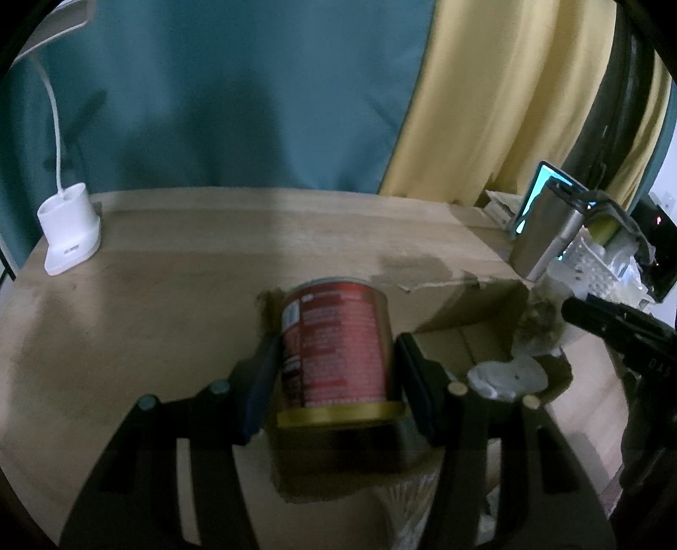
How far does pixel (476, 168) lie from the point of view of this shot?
16.6 in.

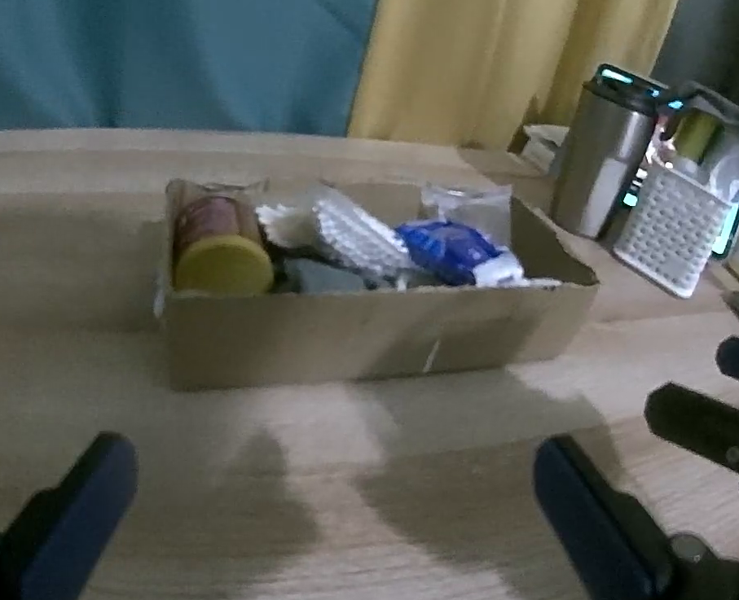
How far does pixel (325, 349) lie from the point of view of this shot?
10.0 in.

